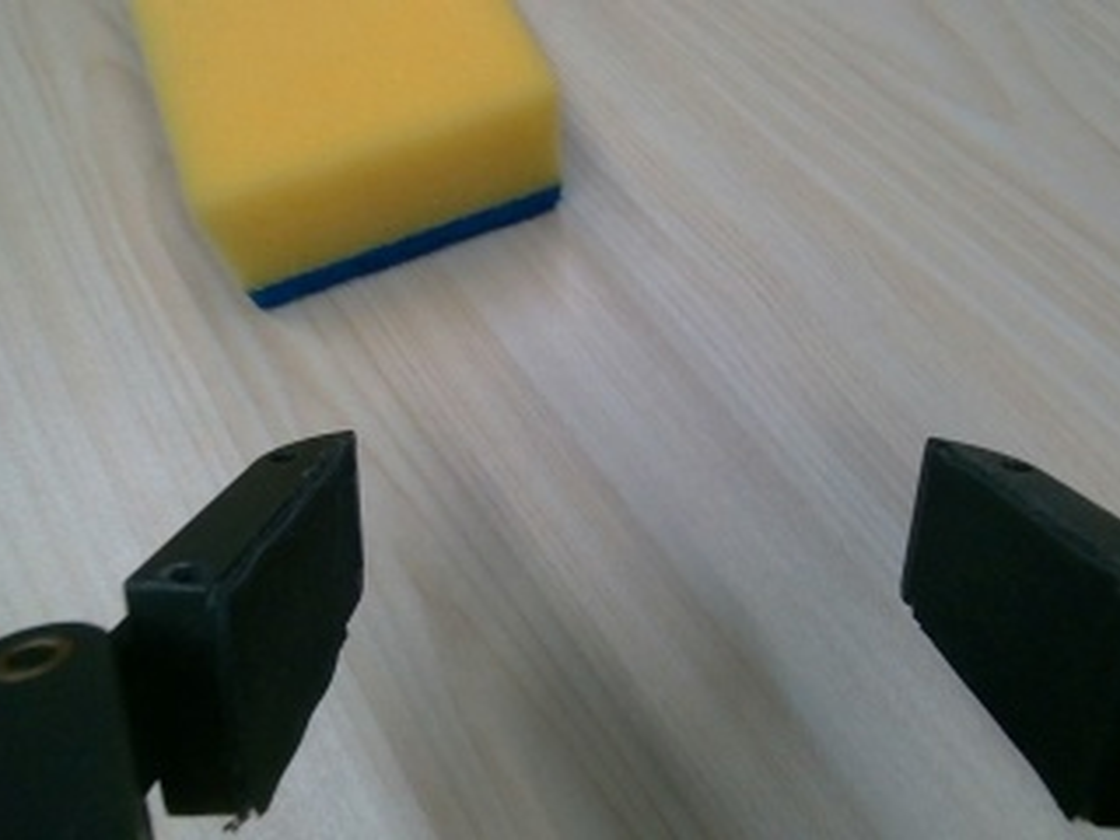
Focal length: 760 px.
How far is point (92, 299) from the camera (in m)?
0.160
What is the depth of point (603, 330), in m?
0.156
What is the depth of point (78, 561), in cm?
13.9
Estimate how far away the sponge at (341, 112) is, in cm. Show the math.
True size ≈ 6.8 cm
Edge pixels: (175, 162), (541, 53)
Size in the image = sqrt((541 - 175)^2 + (162 - 53)^2) = 382 px
Depth = focal length * true size / size in the image = 760 * 6.8 / 382 = 13.5 cm
